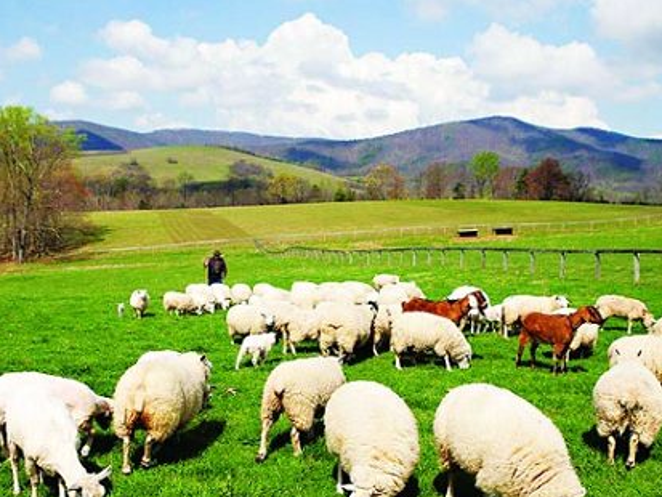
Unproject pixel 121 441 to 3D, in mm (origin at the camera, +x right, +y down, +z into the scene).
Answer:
(-3418, 3154, 8132)

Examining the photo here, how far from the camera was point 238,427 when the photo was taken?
8.58 meters

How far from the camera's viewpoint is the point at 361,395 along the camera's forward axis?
699 cm

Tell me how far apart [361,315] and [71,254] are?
56998 millimetres

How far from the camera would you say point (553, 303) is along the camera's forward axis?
14885 millimetres

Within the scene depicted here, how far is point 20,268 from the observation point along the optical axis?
166 ft

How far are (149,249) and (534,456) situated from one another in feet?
195

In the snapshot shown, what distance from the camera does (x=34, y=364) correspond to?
40.3 ft

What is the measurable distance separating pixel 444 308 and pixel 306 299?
5351 millimetres

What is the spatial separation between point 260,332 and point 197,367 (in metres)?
4.96

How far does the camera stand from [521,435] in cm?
581

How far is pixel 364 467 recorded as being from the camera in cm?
595

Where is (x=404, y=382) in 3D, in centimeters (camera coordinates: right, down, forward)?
(152, 277, 1040)

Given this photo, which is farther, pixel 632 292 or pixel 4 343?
pixel 632 292

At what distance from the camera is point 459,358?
11.6m

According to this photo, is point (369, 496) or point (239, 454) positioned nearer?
point (369, 496)

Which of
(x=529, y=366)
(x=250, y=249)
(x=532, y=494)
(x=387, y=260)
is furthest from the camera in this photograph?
(x=250, y=249)

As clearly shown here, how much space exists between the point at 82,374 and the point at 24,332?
7.02m

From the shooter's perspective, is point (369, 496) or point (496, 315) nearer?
point (369, 496)

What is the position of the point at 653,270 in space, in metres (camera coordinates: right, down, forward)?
(17.51, 1.22, 27.80)

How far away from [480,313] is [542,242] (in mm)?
34173

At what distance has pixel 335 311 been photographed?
1253cm

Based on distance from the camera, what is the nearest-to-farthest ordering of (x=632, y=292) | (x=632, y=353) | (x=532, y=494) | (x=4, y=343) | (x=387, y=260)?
(x=532, y=494), (x=632, y=353), (x=4, y=343), (x=632, y=292), (x=387, y=260)
